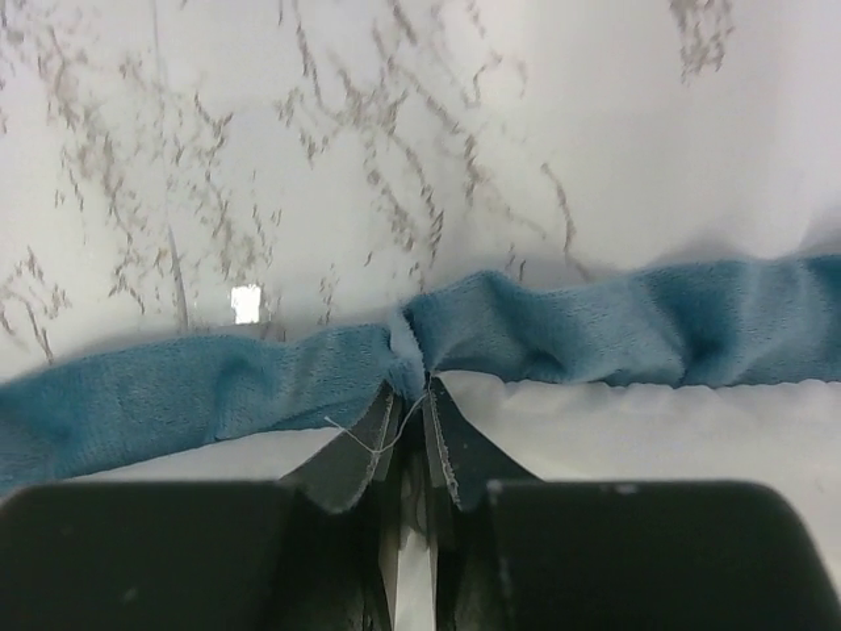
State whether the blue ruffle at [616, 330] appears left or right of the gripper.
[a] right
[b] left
[a]
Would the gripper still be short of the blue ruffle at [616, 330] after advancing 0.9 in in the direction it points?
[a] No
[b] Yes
[a]
